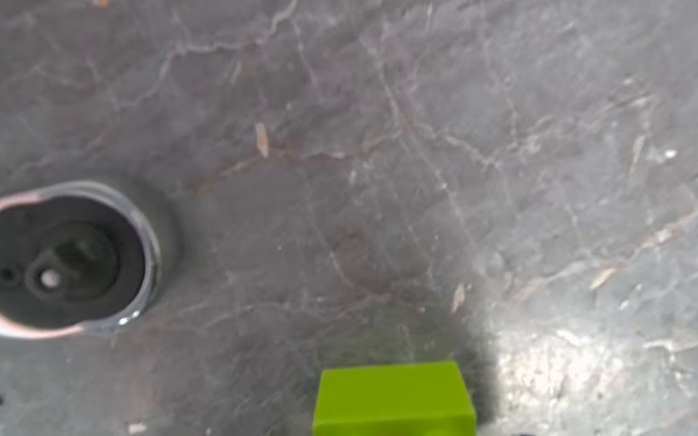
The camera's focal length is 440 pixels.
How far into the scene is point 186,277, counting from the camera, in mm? 101mm
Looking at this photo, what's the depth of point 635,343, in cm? 9.9cm
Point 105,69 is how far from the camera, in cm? 9.3cm
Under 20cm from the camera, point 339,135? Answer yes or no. yes
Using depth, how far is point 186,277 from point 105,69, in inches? 1.7in
